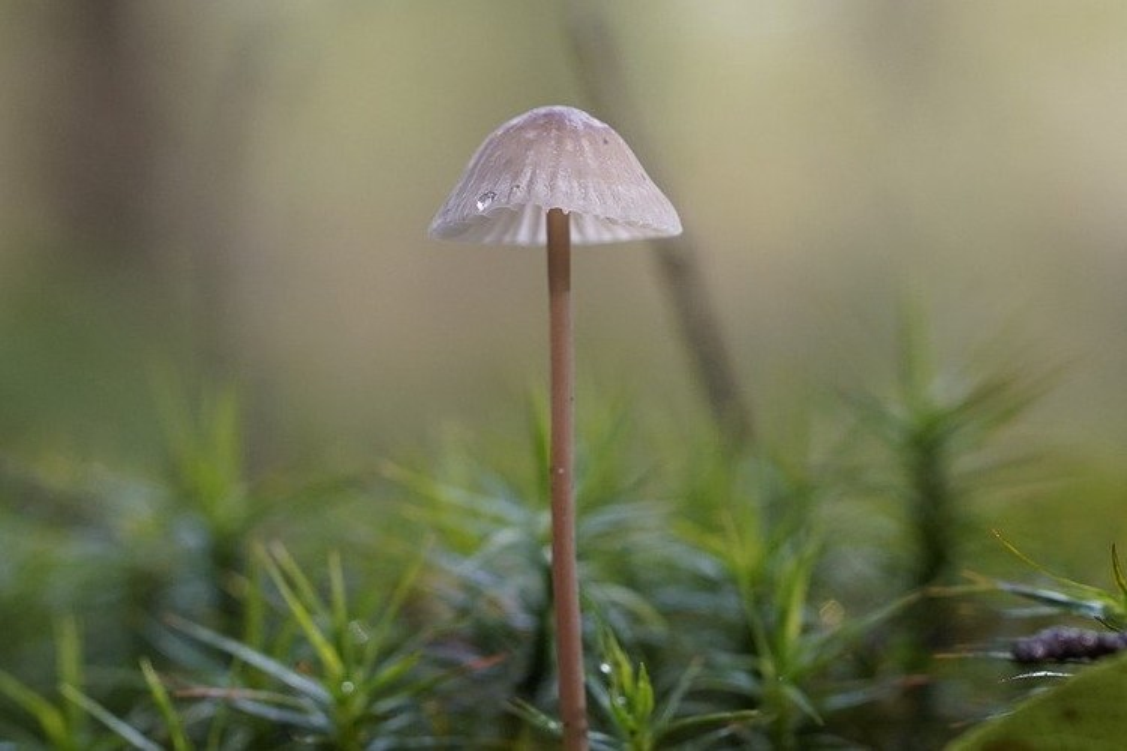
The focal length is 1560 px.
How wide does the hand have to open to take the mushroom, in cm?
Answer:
2.2 cm
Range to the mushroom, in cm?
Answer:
14.1 cm
